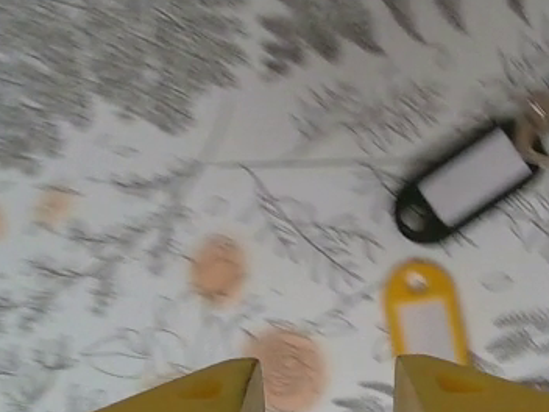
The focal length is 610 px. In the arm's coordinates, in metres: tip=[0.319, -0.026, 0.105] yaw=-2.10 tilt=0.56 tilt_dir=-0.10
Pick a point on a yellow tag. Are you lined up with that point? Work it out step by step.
Yellow tag: pixel (421, 300)
Where the gripper would land: (406, 286)
Error right in the picture ≈ 0.004 m
Error up in the picture ≈ -0.003 m
Picture right, in the arm's axes = (cos(yaw), sin(yaw)) = (cos(-2.10), sin(-2.10)) = (-0.505, -0.863)
Picture up, in the arm's axes = (-sin(yaw), cos(yaw)) = (0.863, -0.505)
Move = error right × picture right + error up × picture up = 0.004 × (-0.505, -0.863) + (-0.003) × (0.863, -0.505) = (-0.005, -0.002) m
Target = tip + move = (0.319, -0.026) + (-0.005, -0.002) = (0.314, -0.028) m
Distance to move = √((-0.005)² + (-0.002)²) = 0.005 m
Lined up (within 0.02 m)? 0.005 < 0.02, so yes
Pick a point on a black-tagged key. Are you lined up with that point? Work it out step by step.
Black-tagged key: pixel (484, 170)
Where the gripper would land: (406, 286)
Error right in the picture ≈ 0.025 m
Error up in the picture ≈ 0.035 m
Picture right, in the arm's axes = (cos(yaw), sin(yaw)) = (cos(-2.10), sin(-2.10)) = (-0.505, -0.863)
Picture up, in the arm's axes = (-sin(yaw), cos(yaw)) = (0.863, -0.505)
Move = error right × picture right + error up × picture up = 0.025 × (-0.505, -0.863) + 0.035 × (0.863, -0.505) = (0.018, -0.039) m
Target = tip + move = (0.319, -0.026) + (0.018, -0.039) = (0.337, -0.065) m
Distance to move = √(0.018² + (-0.039)²) = 0.043 m
Lined up (within 0.02 m)? 0.043 ≥ 0.02, so no
